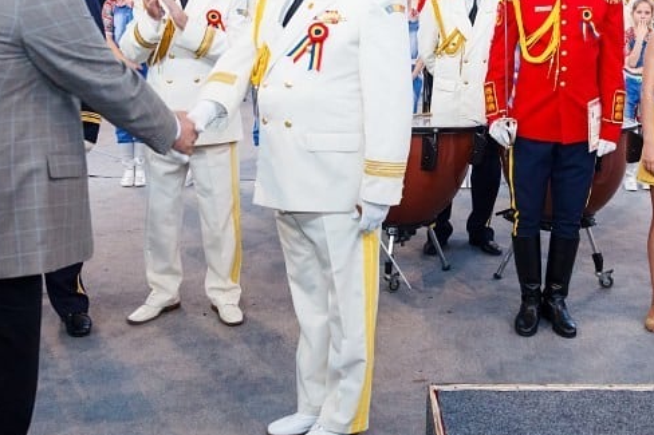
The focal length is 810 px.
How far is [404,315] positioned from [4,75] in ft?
8.19

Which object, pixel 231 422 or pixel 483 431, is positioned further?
pixel 231 422

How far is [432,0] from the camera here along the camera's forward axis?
5005 millimetres

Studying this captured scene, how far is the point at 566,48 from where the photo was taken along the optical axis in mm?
3359

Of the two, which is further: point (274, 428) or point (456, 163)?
point (456, 163)

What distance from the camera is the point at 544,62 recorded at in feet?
11.2

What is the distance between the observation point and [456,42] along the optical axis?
4916 mm

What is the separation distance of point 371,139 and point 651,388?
4.06 feet

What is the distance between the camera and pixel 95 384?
332 cm

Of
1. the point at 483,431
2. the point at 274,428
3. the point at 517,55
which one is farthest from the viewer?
the point at 517,55

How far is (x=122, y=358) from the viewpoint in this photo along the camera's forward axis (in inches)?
140

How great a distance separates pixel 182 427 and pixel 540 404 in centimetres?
126

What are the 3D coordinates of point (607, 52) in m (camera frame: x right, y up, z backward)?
(1.23, 0.72, -3.38)

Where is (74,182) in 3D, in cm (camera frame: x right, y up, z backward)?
(-59, 9, -200)

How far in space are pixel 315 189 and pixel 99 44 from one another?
2.87 ft

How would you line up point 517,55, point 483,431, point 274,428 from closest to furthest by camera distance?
point 483,431
point 274,428
point 517,55

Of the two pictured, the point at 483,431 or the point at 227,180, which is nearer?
the point at 483,431

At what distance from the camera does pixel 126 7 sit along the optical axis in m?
6.44

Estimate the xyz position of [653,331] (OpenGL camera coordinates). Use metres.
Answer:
(1.52, -0.53, -3.67)

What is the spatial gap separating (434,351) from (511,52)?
137cm

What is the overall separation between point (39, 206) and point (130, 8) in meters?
4.84

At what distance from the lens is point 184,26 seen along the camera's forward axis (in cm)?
360

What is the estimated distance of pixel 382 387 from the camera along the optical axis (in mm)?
3215
